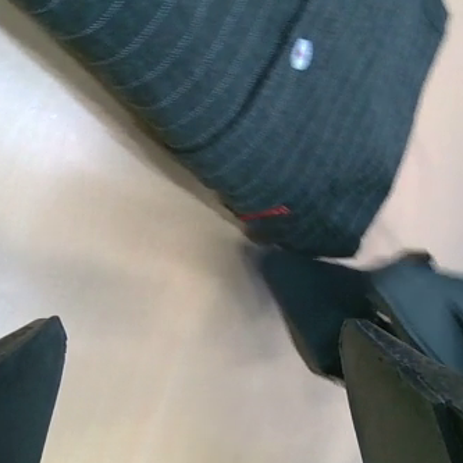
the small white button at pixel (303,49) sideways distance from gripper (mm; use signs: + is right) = 39
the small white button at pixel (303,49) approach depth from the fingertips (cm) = 10.7
